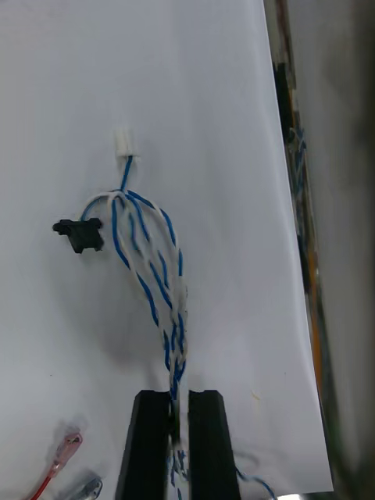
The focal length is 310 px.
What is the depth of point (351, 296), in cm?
11.7
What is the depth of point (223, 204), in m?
0.10
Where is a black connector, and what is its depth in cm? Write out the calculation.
Position in the image: (80, 235)
Opposite edges: (77, 221), (79, 252)
Size in the image = √((79 - 77)² + (252 - 221)²) = 31 px
Actual size ≈ 1.0 cm
Depth = focal length × actual size / size in the image = 310 × 1.0 / 31 = 10.0 cm
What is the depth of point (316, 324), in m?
0.12
